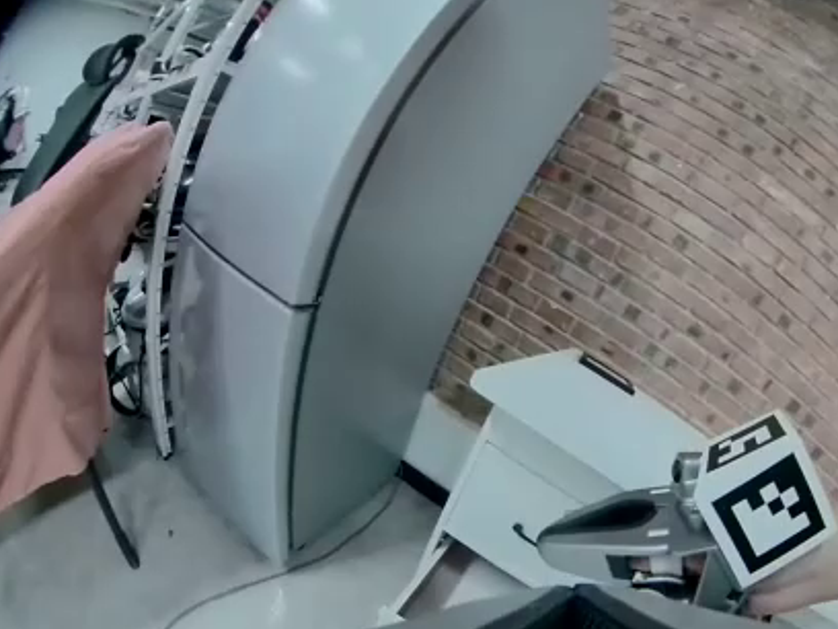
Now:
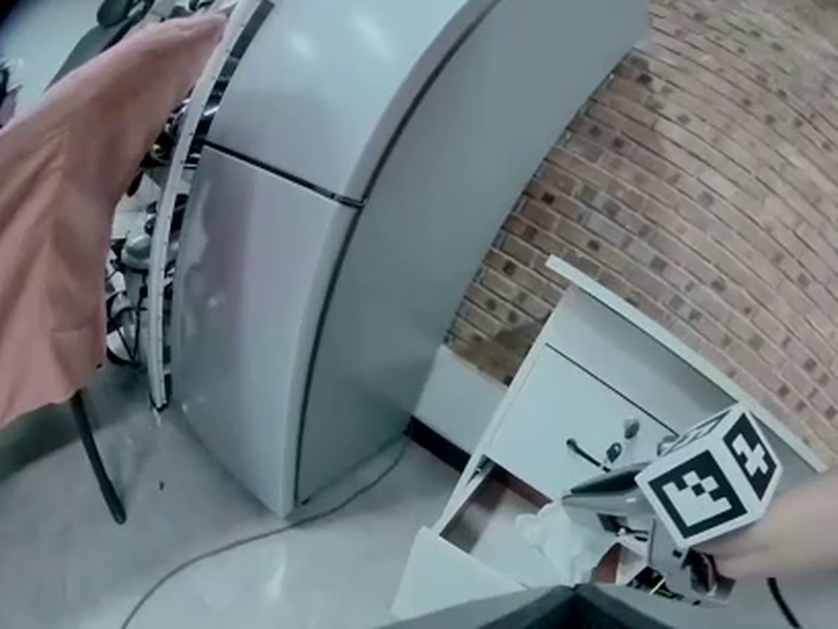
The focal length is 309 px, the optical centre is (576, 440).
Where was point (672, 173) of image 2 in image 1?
[644, 216]
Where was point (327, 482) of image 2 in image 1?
[321, 527]
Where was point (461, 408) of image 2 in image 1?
[447, 453]
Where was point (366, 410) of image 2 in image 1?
[356, 456]
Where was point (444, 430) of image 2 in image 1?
[433, 474]
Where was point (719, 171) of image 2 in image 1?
[693, 211]
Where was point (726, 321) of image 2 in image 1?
[703, 367]
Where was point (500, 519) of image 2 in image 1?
[469, 576]
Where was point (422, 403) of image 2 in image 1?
[410, 448]
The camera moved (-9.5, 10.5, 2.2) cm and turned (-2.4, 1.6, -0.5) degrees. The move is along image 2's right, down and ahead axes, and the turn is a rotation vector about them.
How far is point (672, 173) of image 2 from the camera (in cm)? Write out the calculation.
Same point in image 1: (644, 216)
Lens distortion: too large to triangulate
Depth by eye ≈ 68.5 cm
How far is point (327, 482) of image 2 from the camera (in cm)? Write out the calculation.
Same point in image 1: (321, 527)
Lens distortion: too large to triangulate
Depth by eye ≈ 67.8 cm
